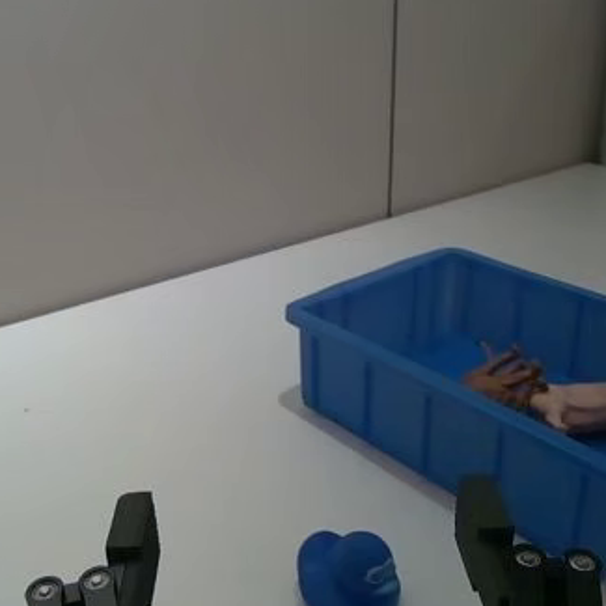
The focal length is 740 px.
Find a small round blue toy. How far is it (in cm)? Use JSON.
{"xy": [347, 578], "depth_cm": 31.5}
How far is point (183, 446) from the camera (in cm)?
45.4
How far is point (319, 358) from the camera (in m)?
0.471
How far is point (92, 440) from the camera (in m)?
0.460
